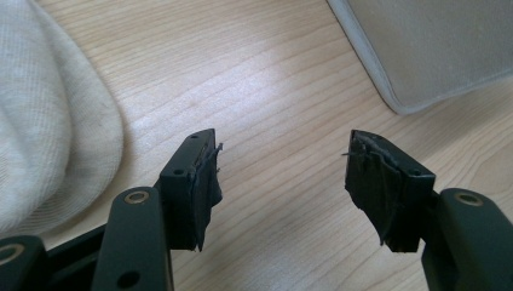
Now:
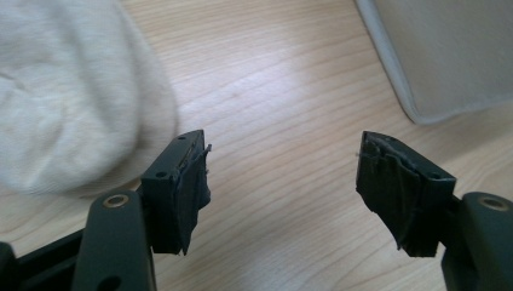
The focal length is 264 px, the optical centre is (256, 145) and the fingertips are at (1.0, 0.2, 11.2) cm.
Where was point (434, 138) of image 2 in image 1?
[421, 128]
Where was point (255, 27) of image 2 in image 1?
[210, 26]
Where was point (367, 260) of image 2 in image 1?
[363, 265]
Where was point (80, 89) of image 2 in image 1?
out of view
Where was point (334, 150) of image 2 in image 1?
[311, 153]
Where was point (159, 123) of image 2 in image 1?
[101, 146]
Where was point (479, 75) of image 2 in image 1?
[459, 55]
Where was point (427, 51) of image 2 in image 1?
[400, 34]
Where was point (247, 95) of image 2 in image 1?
[207, 102]
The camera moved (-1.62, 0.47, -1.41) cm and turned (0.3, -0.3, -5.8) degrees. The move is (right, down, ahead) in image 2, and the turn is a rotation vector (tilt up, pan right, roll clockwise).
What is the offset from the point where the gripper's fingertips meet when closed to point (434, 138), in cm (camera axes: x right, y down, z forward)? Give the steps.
Same point in image 1: (421, 128)
Lens distortion: small, but there's too little parallax to triangulate reliably
Estimated depth ≈ 16.8 cm
Right of the camera ≈ 11.5 cm
Down from the camera ≈ -0.4 cm
Offset = (right, down, depth) - fingertips = (11.5, -0.4, 16.8) - (1.0, 0.2, 11.2) = (10.5, -0.6, 5.6) cm
Between the fingers? no
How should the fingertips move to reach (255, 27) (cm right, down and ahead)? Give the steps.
Same point in image 1: (210, 26)
Lens distortion: small
Without the rotation = (210, 26) rotated by (-0.3, 0.3, 5.8) degrees = (224, 24)
Disparity in x = 224 - 255 = -31 px
Pixels from centre = 224 - 256 = -32 px
Depth = (focal length × move right - pixels from centre × move ahead) / disparity = (264 × (-1.62) - (-32) × (-1.41)) / (-31) = (-427.68 - 45.12) / (-31) = -472.8 / (-31) = 15.3 cm
Right of the camera = (x - centre x) × depth / focal length = (255 - 256) × 15.3 / 264 = -0.1 cm
Down from the camera = (y - centre y) × depth / focal length = (27 - 145) × 15.3 / 264 = -6.8 cm
Offset = (right, down, depth) - fingertips = (-0.1, -6.8, 15.3) - (1.0, 0.2, 11.2) = (-1.1, -7.0, 4.1) cm
Between the fingers? no
